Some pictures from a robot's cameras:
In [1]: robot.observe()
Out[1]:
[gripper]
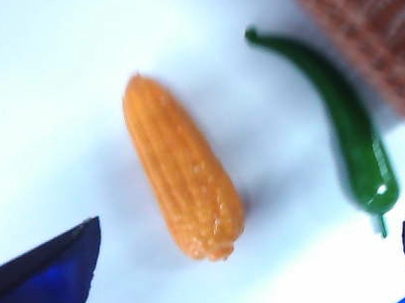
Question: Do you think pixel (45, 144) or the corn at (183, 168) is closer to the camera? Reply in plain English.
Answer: I'd say the corn at (183, 168).

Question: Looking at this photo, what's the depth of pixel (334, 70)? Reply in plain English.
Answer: 29.8 cm.

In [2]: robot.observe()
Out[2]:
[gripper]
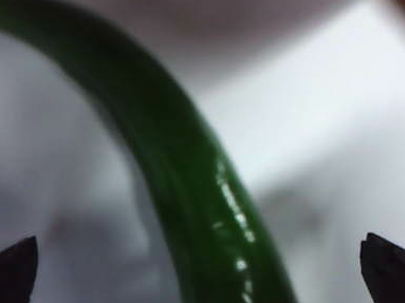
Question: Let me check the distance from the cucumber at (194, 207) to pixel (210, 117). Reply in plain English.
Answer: Roughly 4.8 cm.

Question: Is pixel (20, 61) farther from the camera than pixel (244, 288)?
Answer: Yep

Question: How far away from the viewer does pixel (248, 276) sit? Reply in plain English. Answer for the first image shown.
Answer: Pixel (248, 276) sits about 31.4 cm away.

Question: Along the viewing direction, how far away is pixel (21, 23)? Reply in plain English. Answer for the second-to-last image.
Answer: That's 36.4 cm.

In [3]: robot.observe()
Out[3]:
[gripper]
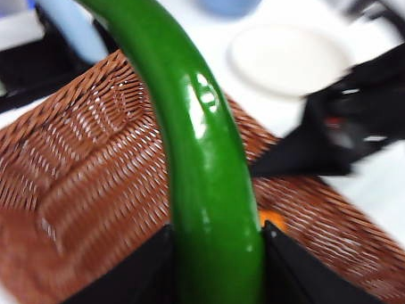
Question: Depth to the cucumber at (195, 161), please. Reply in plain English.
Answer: About 11.1 cm.

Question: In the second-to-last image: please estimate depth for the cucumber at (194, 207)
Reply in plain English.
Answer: 11.9 cm, roughly.

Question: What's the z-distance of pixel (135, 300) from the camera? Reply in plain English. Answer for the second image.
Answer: Roughly 15.0 cm from the viewpoint.

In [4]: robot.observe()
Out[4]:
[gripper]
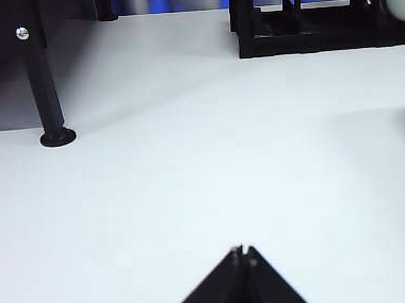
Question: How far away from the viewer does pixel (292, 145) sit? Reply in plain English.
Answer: Approximately 38.1 cm.

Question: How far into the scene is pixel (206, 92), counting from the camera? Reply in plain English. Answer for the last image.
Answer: I'd estimate 47.8 cm.

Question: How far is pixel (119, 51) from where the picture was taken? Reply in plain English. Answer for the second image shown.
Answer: The depth is 13.1 cm.

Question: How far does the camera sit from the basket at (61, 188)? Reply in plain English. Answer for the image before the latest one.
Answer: That's 41.1 cm.

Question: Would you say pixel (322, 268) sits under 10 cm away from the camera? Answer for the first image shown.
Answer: Nope

